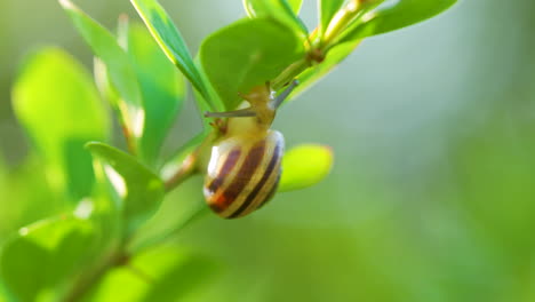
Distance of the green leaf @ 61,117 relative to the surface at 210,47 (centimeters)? They're about 4.7 centimeters apart.
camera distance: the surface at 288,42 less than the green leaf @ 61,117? Yes.
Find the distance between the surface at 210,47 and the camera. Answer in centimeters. Maybe 11.4 centimeters.
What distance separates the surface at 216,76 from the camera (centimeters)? It's 11.9 centimeters away.
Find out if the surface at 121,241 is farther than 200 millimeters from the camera No.
